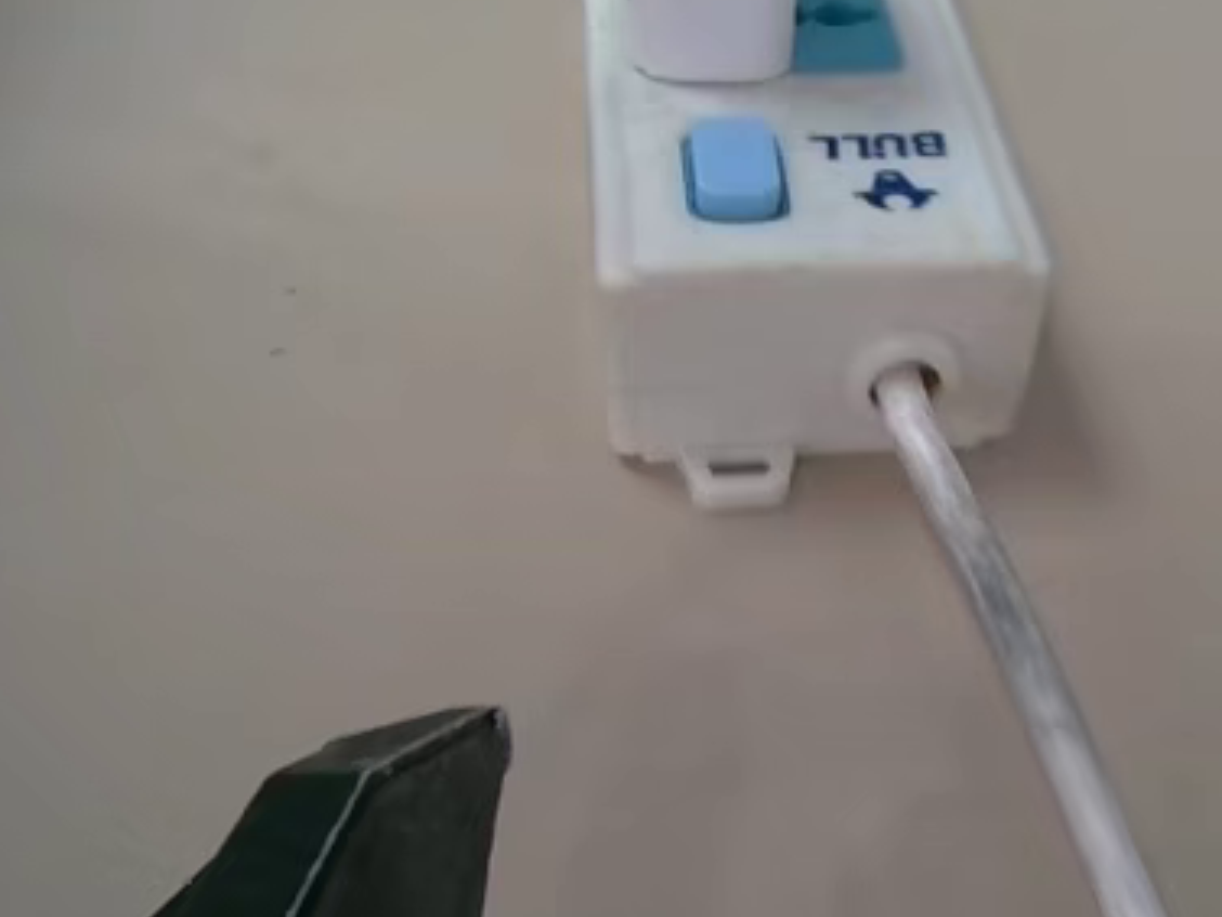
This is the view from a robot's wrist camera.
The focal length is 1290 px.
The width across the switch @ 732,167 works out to 1.4cm.
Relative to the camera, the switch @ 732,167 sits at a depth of 17.3cm.
